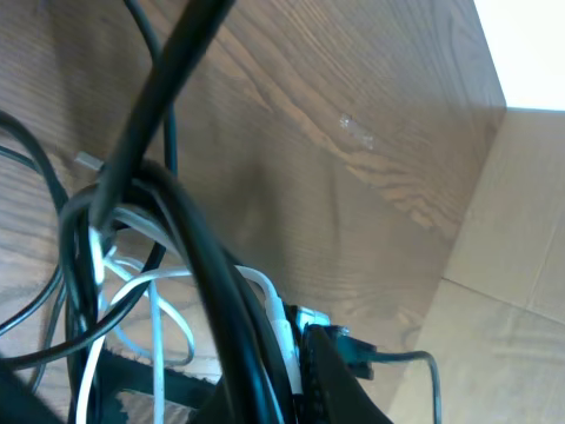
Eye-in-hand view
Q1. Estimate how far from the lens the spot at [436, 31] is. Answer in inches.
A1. 21.2 inches

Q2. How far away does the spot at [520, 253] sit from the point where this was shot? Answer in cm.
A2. 76.3 centimeters

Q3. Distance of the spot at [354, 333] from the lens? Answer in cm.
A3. 61.4 centimeters

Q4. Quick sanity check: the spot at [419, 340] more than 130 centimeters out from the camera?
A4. Nope

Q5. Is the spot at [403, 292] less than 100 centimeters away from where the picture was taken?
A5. Yep

